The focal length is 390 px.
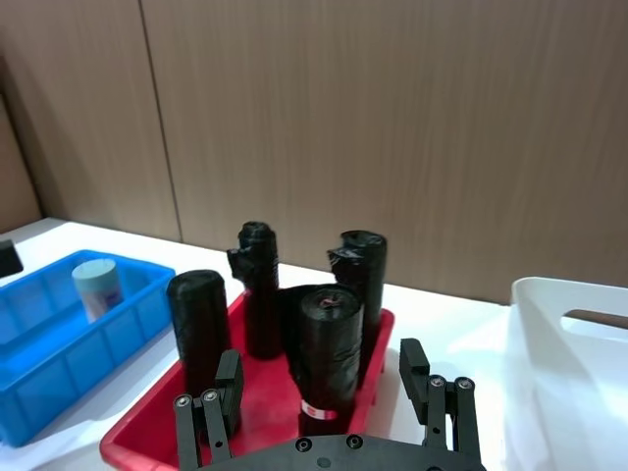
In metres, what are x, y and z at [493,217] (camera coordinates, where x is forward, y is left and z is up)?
(0.509, -0.239, 0.025)

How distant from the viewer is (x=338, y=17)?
0.487 metres

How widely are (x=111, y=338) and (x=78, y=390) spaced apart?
0.192 ft

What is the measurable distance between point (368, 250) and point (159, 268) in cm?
30.4

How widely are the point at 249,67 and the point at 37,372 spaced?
454 mm

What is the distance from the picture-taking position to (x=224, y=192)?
66.4 centimetres

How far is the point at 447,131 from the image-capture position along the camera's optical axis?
1.606 ft

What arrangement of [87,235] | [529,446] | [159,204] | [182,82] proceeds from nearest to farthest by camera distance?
[529,446], [182,82], [159,204], [87,235]

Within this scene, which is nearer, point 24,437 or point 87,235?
point 24,437

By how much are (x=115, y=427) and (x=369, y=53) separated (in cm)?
48.0

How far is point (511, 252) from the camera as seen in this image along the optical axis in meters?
0.518

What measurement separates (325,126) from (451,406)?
469mm

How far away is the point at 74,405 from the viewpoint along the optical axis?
395mm

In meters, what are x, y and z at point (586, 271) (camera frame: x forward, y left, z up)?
(0.490, -0.351, -0.045)

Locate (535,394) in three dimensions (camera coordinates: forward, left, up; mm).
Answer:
(255, -149, -106)

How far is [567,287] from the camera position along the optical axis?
38.3 centimetres

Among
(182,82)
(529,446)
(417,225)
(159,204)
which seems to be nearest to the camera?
(529,446)

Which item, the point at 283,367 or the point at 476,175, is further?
the point at 476,175

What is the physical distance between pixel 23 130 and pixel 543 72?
93.1 cm

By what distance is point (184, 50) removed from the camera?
23.12 inches

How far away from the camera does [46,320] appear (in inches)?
20.45

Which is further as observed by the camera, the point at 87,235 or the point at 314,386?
the point at 87,235

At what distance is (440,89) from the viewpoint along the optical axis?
1.554 feet
